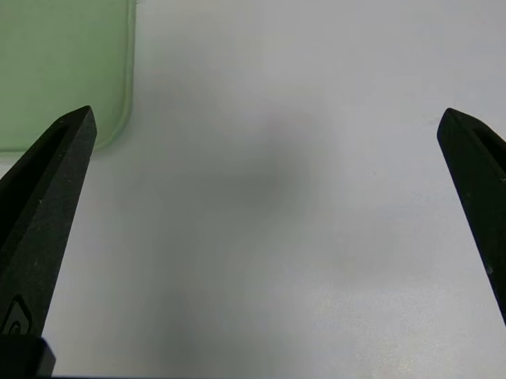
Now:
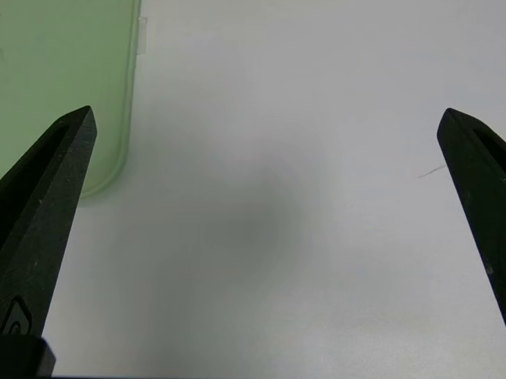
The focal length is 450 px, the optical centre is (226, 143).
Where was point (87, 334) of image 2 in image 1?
[96, 289]
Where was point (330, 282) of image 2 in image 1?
[333, 239]
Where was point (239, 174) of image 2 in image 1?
[243, 132]
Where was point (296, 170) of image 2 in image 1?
[301, 127]
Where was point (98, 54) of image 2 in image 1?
[96, 9]
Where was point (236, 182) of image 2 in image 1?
[239, 140]
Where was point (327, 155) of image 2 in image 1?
[332, 112]
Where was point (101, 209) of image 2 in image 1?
[105, 168]
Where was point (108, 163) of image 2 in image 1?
[111, 122]
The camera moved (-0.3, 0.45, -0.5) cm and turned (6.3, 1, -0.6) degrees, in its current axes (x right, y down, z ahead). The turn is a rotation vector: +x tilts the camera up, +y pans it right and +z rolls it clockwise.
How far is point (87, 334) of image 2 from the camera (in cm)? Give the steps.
Match in image 1: (96, 289)
Lens distortion: small
Corrected for the turn = (96, 289) rotated by (-6.3, -1, 0.6) degrees = (80, 345)
Disparity in y = 345 - 334 = 11 px
Pixels from centre = 345 - 143 = 202 px
Depth = (focal length * move down - pixels from centre * move ahead) / disparity = (450 * 0.45 - 202 * (-0.5)) / 11 = (202.5 - (-101)) / 11 = 303.5 / 11 = 27.6 cm
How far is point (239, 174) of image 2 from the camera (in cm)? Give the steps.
Match in image 1: (243, 132)
Lens distortion: small
Corrected for the turn = (243, 132) rotated by (-6.3, -1, 0.6) degrees = (235, 182)
Disparity in y = 182 - 174 = 8 px, too small to triangulate
Estimated depth: about 29.5 cm
